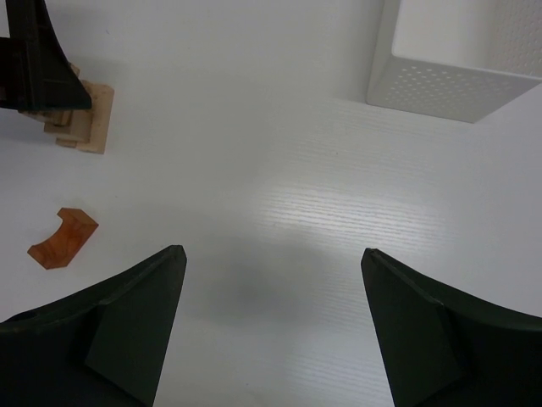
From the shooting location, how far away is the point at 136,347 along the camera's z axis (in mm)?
99

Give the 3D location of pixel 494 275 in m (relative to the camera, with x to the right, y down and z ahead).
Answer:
(0.222, 0.070, 0.337)

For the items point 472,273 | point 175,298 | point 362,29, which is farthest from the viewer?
point 362,29

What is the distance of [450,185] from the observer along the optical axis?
0.35 m

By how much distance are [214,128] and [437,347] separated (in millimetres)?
328

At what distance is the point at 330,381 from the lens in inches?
13.39

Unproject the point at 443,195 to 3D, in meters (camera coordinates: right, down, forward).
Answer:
(0.173, -0.013, 0.346)

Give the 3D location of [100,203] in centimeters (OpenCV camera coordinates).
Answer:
(-19.7, -0.4, 36.8)

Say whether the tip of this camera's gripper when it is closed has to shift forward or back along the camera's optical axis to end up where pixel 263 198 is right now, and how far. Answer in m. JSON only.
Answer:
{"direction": "forward", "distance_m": 0.208}

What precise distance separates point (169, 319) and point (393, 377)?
8.4cm

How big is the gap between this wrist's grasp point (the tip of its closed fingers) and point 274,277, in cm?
20.8

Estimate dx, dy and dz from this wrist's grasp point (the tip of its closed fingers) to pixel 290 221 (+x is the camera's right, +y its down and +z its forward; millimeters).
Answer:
(17, -7, 205)

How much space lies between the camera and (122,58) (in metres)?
0.38

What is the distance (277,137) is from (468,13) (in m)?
0.25

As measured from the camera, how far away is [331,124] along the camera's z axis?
1.173 ft

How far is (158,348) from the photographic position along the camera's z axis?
0.383 feet

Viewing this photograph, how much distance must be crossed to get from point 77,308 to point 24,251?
375mm

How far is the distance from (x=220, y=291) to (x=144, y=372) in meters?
0.25

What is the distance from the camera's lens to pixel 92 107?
0.36m

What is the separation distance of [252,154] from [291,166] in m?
0.04

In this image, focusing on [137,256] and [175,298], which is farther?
[137,256]

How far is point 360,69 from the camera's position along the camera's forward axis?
0.36m

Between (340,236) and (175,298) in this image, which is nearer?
(175,298)

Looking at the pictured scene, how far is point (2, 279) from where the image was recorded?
14.54 inches

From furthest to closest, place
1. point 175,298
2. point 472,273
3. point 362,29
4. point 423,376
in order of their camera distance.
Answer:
1. point 362,29
2. point 472,273
3. point 175,298
4. point 423,376

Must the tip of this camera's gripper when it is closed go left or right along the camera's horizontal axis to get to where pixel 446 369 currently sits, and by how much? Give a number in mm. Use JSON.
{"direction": "right", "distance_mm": 42}

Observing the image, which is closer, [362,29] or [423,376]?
[423,376]
